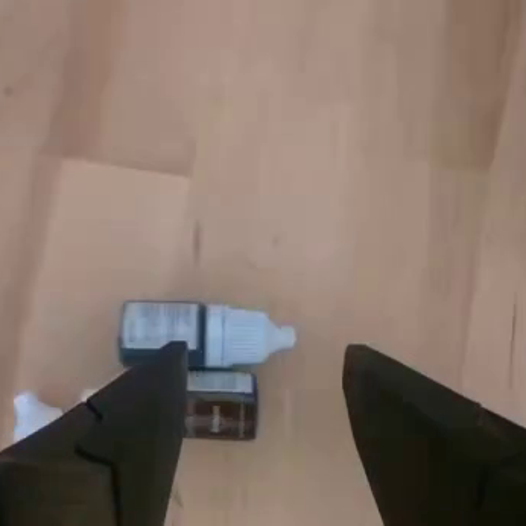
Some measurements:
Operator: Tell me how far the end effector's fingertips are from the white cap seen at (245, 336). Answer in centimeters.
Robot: 2.8 cm
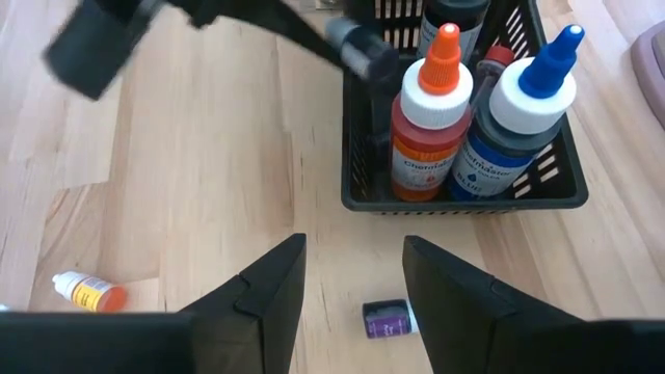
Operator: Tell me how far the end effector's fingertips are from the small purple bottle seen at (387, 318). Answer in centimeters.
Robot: 9.0 cm
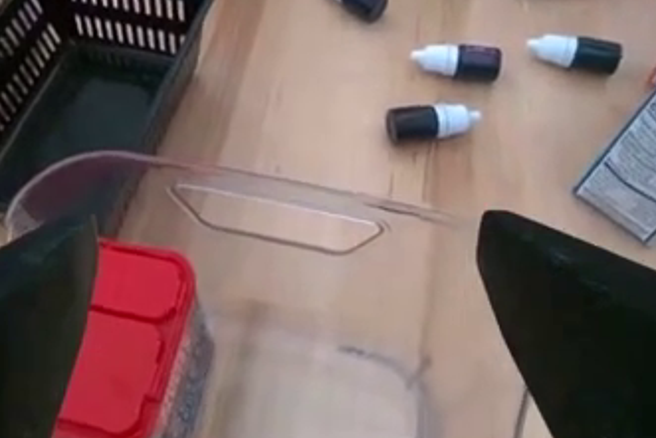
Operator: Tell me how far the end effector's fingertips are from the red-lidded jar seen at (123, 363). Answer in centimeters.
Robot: 11.6 cm
